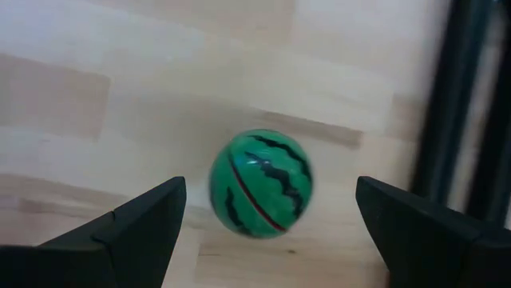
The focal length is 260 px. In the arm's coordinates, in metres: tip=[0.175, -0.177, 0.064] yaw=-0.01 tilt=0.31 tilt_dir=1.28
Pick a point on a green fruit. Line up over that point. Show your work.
Green fruit: at (261, 174)
Spot straight below the gripper: (273, 178)
Error right in the image: about -0.006 m
Error up in the image: about 0.001 m
Image right, in the arm's axes = (cos(yaw), sin(yaw)) = (cos(-0.01), sin(-0.01)) = (1.000, -0.010)
Image up, in the arm's axes = (-sin(yaw), cos(yaw)) = (0.010, 1.000)
Move = error right * image right + error up * image up = -0.006 * (1.000, -0.010) + 0.001 * (0.010, 1.000) = (-0.006, 0.001) m
Goal = tip + move = (0.175, -0.177) + (-0.006, 0.001) = (0.169, -0.176) m
Distance to move = sqrt((-0.006)^2 + 0.001^2) = 0.006 m
Lined up before moving (within 0.02 m)? 0.006 < 0.02, so yes
